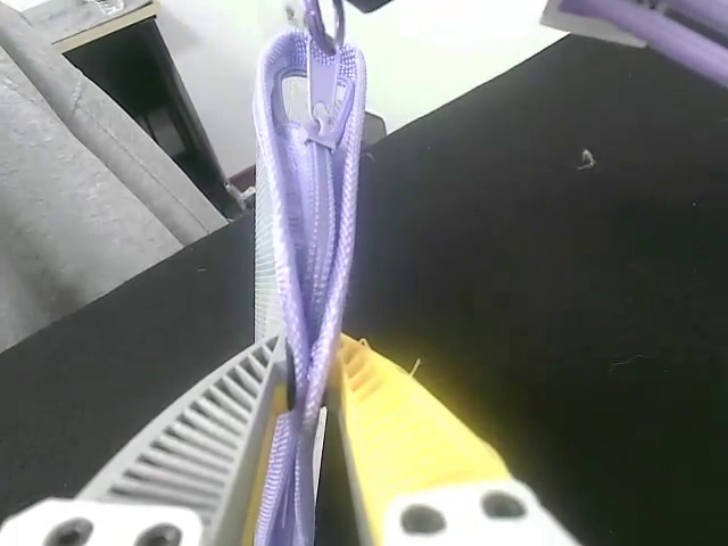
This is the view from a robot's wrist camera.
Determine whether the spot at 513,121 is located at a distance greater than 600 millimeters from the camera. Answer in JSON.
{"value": false}
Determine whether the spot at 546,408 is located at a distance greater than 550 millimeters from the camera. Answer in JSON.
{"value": false}
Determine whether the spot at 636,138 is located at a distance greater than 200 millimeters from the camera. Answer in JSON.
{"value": true}
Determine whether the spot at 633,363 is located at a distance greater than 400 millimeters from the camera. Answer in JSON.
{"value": false}
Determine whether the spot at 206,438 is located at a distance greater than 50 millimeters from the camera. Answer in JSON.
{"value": true}
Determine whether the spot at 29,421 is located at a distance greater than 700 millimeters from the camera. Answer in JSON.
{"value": false}
